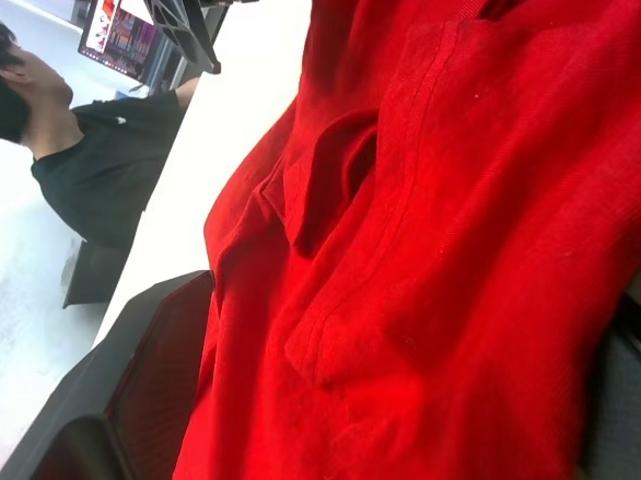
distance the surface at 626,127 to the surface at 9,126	1.09 meters
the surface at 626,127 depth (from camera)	0.07 meters
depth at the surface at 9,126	0.87 meters
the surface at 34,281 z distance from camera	0.93 meters
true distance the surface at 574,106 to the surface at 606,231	0.02 meters
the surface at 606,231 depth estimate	0.06 meters
